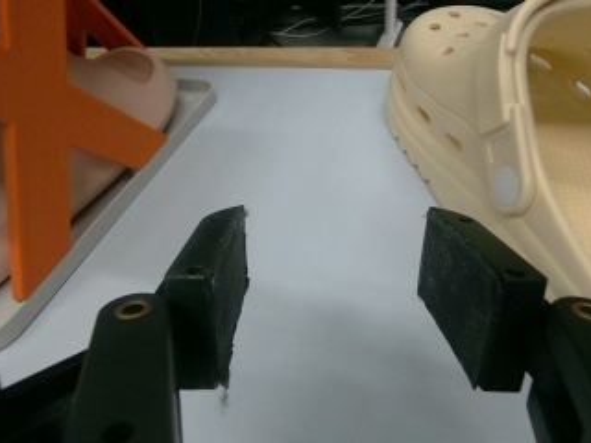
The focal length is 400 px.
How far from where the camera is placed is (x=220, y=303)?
0.258 feet

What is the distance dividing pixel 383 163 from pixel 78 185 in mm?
191

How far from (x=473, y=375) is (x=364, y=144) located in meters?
0.213

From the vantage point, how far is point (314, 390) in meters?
0.169

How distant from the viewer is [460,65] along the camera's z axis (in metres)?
0.195

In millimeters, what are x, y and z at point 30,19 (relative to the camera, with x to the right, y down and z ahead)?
(-123, -94, 184)

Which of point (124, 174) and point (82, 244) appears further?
point (124, 174)

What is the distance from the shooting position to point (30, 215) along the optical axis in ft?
0.658

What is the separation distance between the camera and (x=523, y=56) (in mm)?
152

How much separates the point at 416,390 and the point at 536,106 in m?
0.186

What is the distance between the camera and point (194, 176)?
0.911 feet

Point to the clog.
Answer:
[571,176]

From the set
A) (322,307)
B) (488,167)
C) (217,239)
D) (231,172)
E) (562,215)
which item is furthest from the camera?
(231,172)

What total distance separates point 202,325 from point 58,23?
7.80 inches

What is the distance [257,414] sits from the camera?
16.5 cm

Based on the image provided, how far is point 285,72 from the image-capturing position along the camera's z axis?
0.360 meters

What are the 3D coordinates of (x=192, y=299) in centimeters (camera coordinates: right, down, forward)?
(-1.9, 1.4, 7.3)

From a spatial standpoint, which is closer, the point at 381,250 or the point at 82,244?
the point at 381,250
